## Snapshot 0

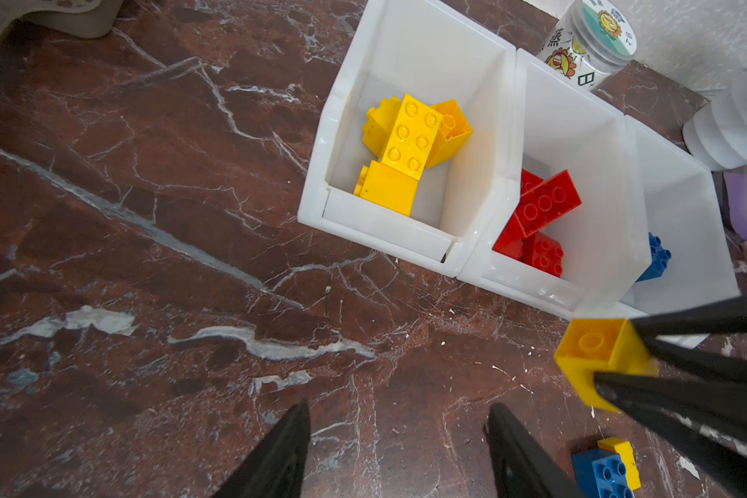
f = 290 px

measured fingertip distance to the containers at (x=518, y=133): 195 mm.
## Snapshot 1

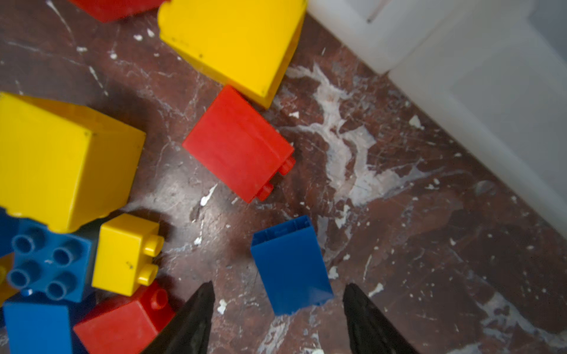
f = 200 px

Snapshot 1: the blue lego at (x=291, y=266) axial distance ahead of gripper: 6 mm.
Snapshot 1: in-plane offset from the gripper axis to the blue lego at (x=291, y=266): 6 mm right and 9 mm up.
